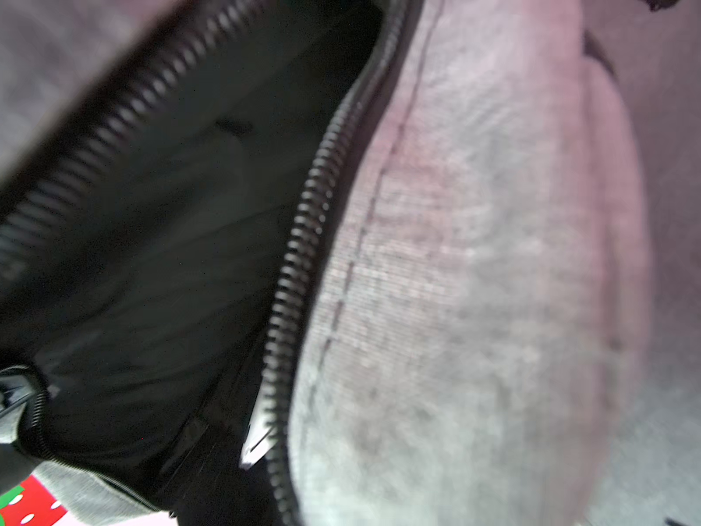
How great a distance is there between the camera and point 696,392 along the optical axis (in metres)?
0.116

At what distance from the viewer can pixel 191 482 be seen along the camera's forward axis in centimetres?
21.8

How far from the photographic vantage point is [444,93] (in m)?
0.062

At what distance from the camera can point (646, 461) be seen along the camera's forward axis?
0.403 ft

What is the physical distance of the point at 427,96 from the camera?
63 mm

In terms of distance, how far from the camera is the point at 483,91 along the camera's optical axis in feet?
0.196

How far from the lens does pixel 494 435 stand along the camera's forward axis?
0.205 ft

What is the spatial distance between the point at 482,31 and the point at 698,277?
0.477 ft

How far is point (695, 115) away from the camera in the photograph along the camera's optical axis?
13.0cm

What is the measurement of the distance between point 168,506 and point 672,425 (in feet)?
0.973

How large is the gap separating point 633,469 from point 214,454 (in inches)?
9.58

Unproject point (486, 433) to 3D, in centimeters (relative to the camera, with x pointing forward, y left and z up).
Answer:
(6.4, -3.0, -3.5)

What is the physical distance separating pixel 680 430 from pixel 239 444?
0.564 ft

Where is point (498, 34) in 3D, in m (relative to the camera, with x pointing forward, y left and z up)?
(0.058, -0.030, 0.044)
